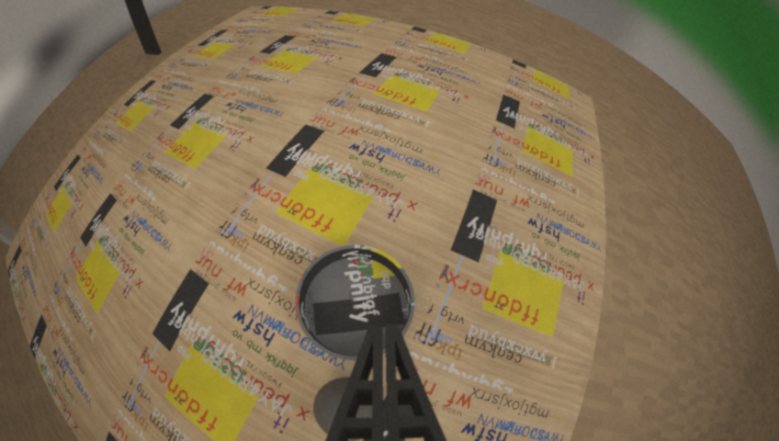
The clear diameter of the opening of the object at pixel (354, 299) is 77 mm.
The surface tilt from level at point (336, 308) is 0 deg.
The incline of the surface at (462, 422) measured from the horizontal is 0 deg.
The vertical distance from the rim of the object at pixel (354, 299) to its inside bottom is 16 mm.
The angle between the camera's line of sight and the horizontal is 60 deg.
